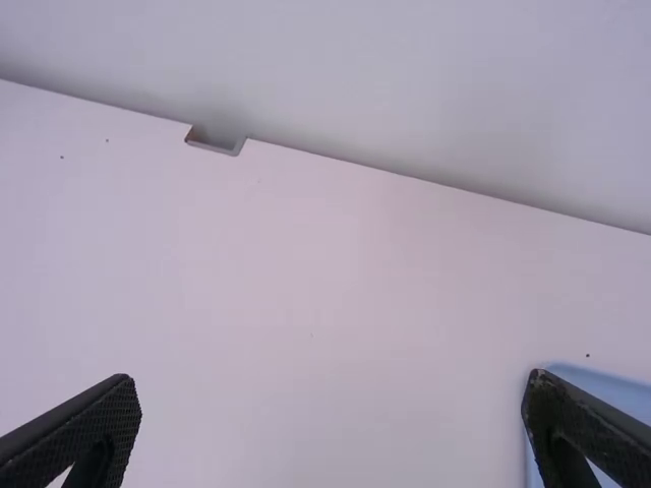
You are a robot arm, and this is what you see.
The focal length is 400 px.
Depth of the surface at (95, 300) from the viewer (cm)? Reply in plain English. From the lens, the surface at (95, 300) is about 34.1 centimeters away.
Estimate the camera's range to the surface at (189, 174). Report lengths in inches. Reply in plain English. The surface at (189, 174) sits 16.7 inches from the camera.
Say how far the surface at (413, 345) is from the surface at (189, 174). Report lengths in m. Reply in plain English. The vector from the surface at (413, 345) to the surface at (189, 174) has a length of 0.286 meters.
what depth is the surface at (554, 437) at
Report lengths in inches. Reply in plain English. The range from the camera to the surface at (554, 437) is 3.2 inches.
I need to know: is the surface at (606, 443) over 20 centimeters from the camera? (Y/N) N
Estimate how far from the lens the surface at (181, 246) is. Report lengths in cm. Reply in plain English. The camera sees the surface at (181, 246) at a depth of 37.6 centimeters.
